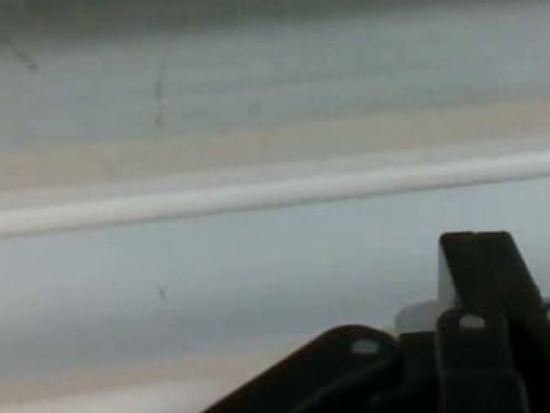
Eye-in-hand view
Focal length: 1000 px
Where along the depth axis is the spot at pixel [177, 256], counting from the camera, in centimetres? 36.9 cm.
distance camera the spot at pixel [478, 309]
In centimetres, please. 15.2 cm.
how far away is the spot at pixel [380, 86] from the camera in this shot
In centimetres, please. 40.3 cm.
